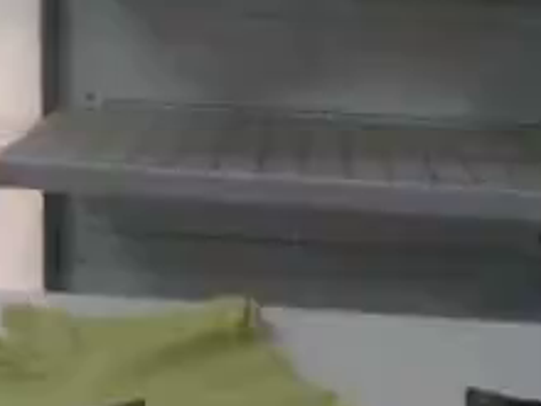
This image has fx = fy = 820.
Q: What's the depth to the spot at pixel x=266, y=296, in feet? Return JSON.
A: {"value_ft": 4.8}
Q: In this picture, how far from the camera is the spot at pixel x=443, y=111, in feet? Return JSON.
A: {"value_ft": 4.5}
Q: Which sits closer to the camera, the spot at pixel x=416, y=6 or the spot at pixel x=505, y=212, in this frame? Return JSON.
A: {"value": "spot at pixel x=505, y=212"}
Q: Quick one: depth of the spot at pixel x=70, y=234, in feet? Return JSON.
A: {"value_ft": 4.8}
Q: The spot at pixel x=138, y=161 vs the spot at pixel x=323, y=382: is the first one farther from the camera? Return JSON.
A: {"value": true}
